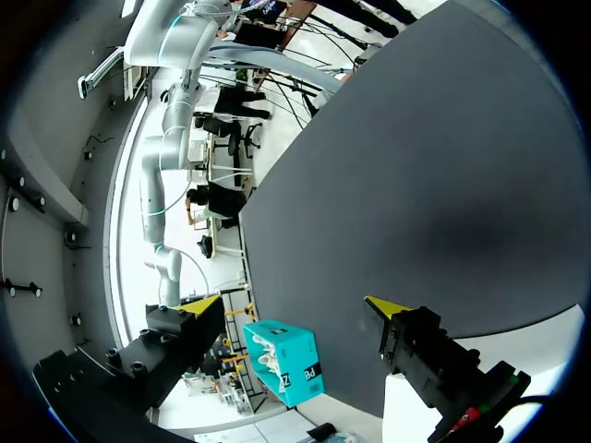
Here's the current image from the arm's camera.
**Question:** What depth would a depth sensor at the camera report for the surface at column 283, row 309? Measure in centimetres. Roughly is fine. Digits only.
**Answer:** 80

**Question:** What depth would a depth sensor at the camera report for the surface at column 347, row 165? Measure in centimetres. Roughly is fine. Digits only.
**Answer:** 47

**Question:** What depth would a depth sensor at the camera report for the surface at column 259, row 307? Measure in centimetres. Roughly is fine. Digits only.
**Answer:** 106

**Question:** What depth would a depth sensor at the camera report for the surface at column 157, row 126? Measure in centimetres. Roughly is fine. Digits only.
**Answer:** 320

